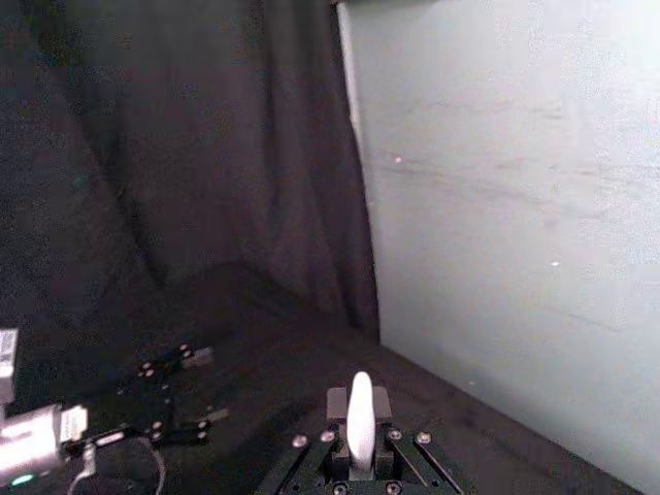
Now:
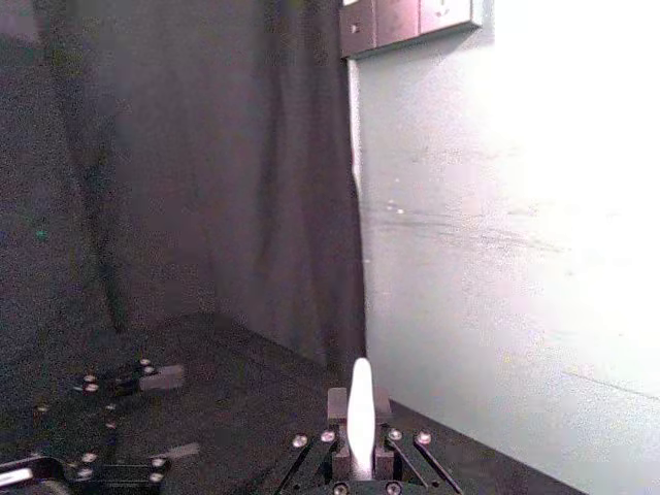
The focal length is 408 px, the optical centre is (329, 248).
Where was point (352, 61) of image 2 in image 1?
[342, 6]
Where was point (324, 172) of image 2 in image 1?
[323, 126]
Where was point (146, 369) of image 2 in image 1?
[185, 353]
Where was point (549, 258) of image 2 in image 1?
[532, 209]
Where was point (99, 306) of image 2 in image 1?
[140, 270]
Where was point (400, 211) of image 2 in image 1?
[398, 159]
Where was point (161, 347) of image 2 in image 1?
[196, 301]
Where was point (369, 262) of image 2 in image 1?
[373, 205]
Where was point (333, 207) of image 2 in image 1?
[335, 159]
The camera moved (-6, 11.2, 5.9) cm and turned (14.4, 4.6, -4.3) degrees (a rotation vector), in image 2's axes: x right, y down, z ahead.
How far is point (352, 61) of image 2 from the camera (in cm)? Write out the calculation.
In image 1: (342, 6)
Lens distortion: small
Without the rotation = (342, 6) rotated by (-14.4, -4.6, 4.3) degrees = (322, 129)
Parallax in y = 129 - 61 = 68 px
Pixels from centre = 129 - 248 = -119 px
Depth = (focal length * move down - pixels from centre * move ahead) / parallax = (408 * 11.2 - (-119) * 5.9) / 68 = (4569.6 - (-702.1)) / 68 = 5271.7 / 68 = 77.5 cm
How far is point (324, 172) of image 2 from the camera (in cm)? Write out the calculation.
In image 1: (323, 126)
Lens distortion: small
Without the rotation = (323, 126) rotated by (-14.4, -4.6, 4.3) degrees = (296, 230)
Parallax in y = 230 - 172 = 58 px
Pixels from centre = 230 - 248 = -18 px
Depth = (focal length * move down - pixels from centre * move ahead) / parallax = (408 * 11.2 - (-18) * 5.9) / 58 = (4569.6 - (-106.2)) / 58 = 4675.8 / 58 = 80.6 cm
